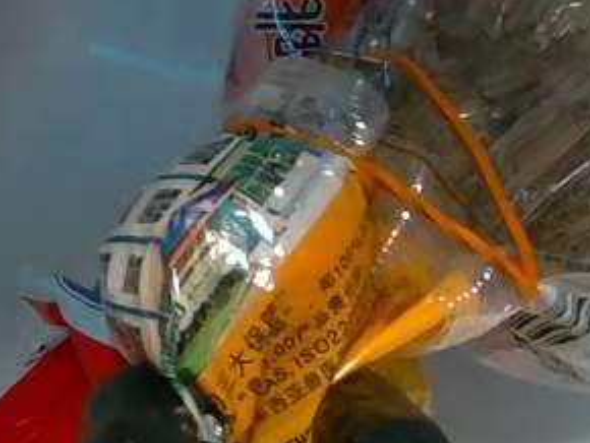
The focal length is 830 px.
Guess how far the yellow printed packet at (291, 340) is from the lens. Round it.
That's 8 cm.
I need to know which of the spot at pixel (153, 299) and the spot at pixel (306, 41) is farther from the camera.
the spot at pixel (306, 41)
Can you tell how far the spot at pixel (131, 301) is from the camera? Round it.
It's roughly 8 cm from the lens.
